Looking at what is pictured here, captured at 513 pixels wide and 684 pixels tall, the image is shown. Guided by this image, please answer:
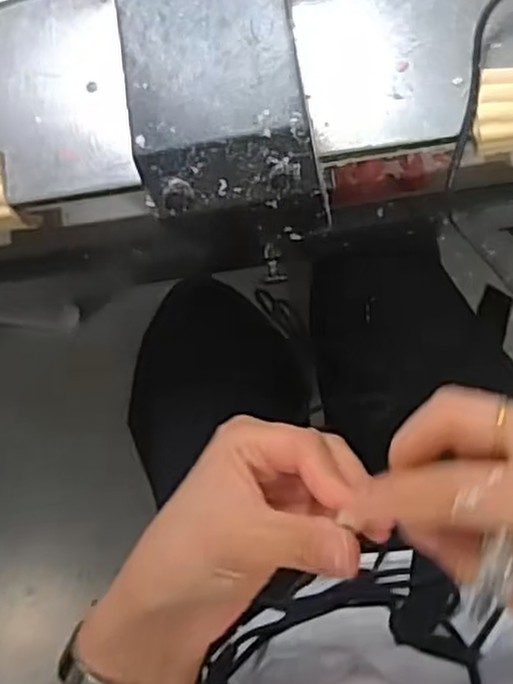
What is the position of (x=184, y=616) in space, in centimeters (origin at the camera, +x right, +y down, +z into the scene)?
(-2.7, 11.3, 34.6)

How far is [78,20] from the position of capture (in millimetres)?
418

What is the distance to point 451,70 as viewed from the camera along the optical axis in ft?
1.252

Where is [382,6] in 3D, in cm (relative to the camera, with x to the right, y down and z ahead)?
(7.6, -20.6, 39.5)

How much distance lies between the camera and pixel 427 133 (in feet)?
1.276

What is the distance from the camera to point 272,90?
0.318 m

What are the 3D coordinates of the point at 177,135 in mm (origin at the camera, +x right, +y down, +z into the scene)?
(-36, -97, 324)

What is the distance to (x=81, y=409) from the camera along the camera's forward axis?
1.302 meters

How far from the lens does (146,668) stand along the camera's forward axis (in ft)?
1.159

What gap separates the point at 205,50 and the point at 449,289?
1.274ft

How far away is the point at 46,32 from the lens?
1.382ft

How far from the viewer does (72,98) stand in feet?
1.378

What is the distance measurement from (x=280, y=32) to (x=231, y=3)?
0.028 meters

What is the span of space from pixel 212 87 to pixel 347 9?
135 millimetres

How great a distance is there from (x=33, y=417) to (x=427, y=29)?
1.045 meters

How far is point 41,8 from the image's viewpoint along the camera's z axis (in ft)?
1.381

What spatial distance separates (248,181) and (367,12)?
0.504 ft

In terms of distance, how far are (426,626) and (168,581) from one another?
0.674 feet
